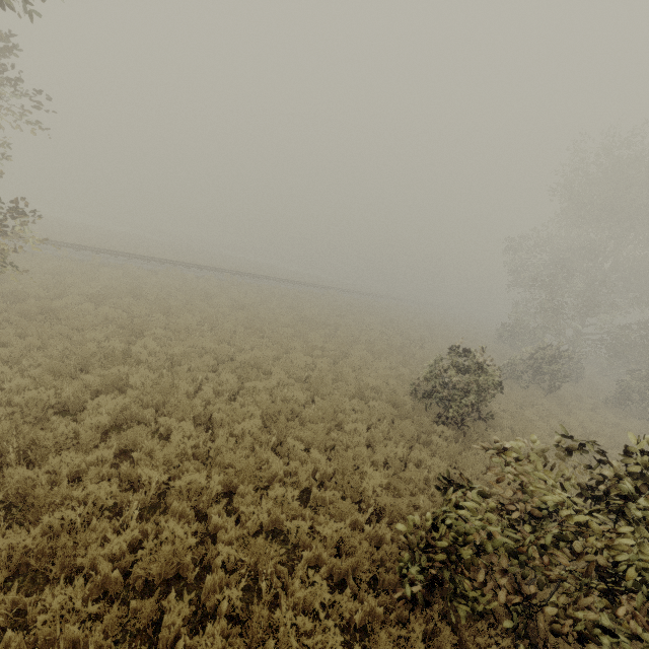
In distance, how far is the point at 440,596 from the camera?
5.31 m

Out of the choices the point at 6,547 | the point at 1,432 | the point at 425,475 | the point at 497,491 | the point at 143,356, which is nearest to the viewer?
the point at 6,547

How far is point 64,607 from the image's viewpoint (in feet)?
11.7

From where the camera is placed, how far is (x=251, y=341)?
568 inches

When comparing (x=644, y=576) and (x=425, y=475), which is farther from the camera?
(x=425, y=475)

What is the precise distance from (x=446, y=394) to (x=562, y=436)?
215 inches

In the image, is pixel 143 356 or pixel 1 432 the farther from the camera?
pixel 143 356

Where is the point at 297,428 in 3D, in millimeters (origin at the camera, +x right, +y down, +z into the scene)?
(-674, 2608, 8141)

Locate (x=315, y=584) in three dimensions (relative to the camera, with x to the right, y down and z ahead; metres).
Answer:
(-0.12, 3.66, 4.57)

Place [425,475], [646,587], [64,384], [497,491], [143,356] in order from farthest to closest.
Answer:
1. [143,356]
2. [425,475]
3. [64,384]
4. [497,491]
5. [646,587]

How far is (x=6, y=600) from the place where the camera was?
362 centimetres

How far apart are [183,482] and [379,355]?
504 inches

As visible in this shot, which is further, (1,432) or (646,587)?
(1,432)

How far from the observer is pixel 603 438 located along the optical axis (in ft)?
46.0

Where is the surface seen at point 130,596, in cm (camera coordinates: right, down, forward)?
(-248, 348, 415)

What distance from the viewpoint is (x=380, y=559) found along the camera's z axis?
5.55 meters

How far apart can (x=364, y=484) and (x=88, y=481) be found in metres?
4.79

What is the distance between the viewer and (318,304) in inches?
1134

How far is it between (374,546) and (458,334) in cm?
3097

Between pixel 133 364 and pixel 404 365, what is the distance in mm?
12428

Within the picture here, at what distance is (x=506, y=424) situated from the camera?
13.2 metres
